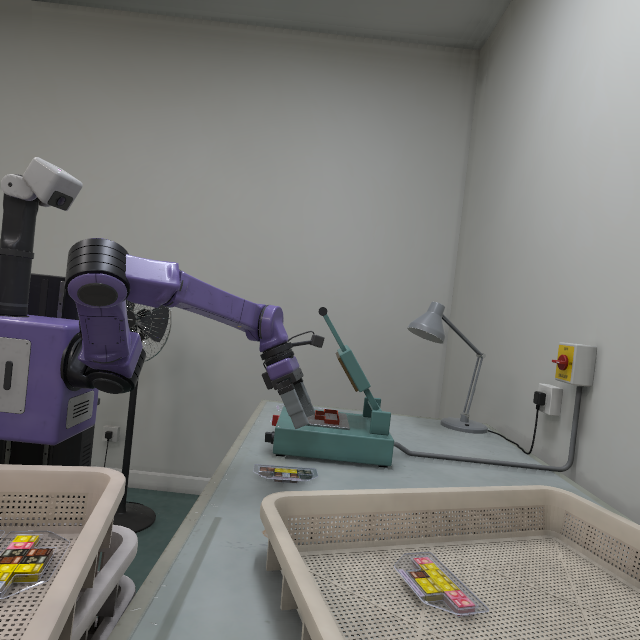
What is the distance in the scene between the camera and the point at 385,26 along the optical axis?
2.490 meters

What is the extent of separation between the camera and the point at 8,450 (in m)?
1.096

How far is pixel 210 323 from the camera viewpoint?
103.77 inches

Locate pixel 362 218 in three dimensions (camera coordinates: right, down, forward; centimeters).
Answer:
(24.3, -58.1, 262.7)

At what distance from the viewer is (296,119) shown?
103.00 inches

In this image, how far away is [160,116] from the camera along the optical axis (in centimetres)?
261.4

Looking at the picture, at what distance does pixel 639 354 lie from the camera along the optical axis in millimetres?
1068

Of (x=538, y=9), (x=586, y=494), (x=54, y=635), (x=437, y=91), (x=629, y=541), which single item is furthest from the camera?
(x=437, y=91)

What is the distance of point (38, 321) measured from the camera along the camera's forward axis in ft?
3.008

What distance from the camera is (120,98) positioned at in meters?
2.612

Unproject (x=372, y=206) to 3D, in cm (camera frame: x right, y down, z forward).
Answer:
(30.0, -65.0, 262.6)

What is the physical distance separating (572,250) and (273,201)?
1.667 m

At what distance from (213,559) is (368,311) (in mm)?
2060

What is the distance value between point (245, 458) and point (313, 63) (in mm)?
2345

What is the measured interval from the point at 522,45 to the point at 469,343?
4.431 feet

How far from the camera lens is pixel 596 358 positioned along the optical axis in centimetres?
122.8

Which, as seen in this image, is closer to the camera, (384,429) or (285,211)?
(384,429)

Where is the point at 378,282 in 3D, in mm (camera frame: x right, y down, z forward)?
(336, -215, 2634)

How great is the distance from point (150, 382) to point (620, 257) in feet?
7.670

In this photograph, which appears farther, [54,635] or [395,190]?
[395,190]

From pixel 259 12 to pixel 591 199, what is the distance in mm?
2077

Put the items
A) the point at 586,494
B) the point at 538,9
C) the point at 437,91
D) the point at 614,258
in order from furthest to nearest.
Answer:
the point at 437,91
the point at 538,9
the point at 614,258
the point at 586,494

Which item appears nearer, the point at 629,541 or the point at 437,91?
the point at 629,541
